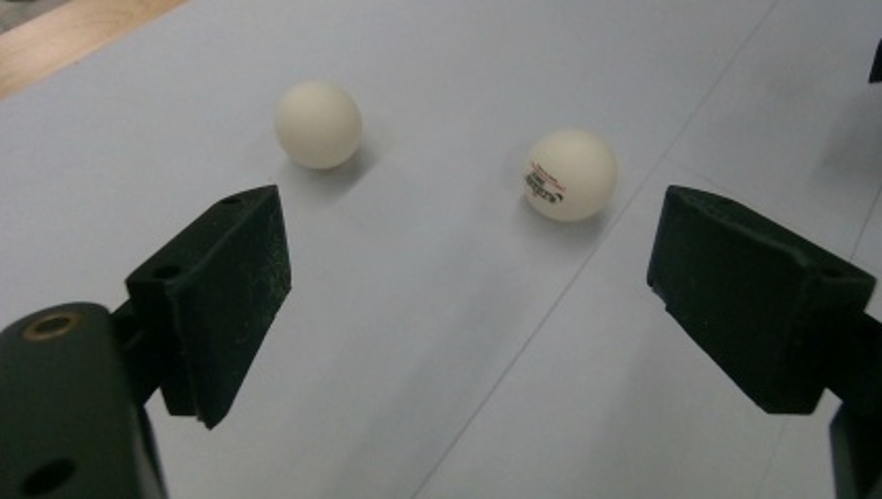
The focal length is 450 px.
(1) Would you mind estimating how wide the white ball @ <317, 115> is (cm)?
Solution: 3.8 centimetres
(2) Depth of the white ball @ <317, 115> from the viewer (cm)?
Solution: 19.7 centimetres
